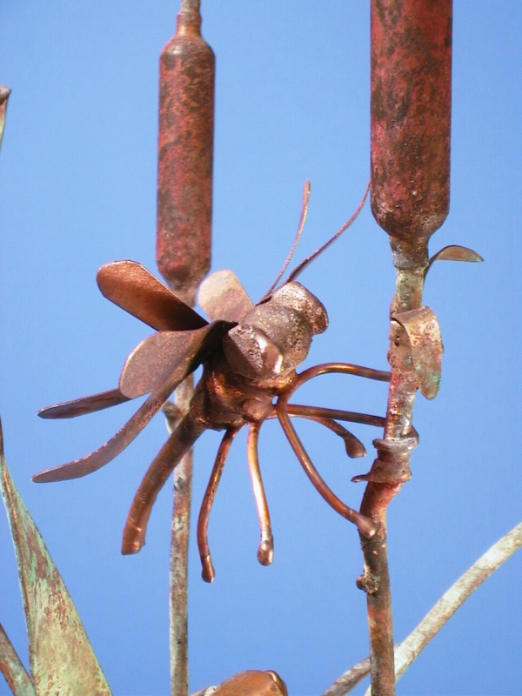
How far off is the copper dragonfly sculpture near x=224, y=384 from whoever took this picture?
0.518 m.

How far off is pixel x=398, y=397 from whoever took this picture?
0.501 m.

Using depth, how far is the copper dragonfly sculpture near x=224, y=384 from pixel x=431, y=61?
0.127 m.

Estimate the camera's range to pixel x=296, y=367.
0.531 m.

What's the depth to pixel x=431, y=61?
0.469 m.

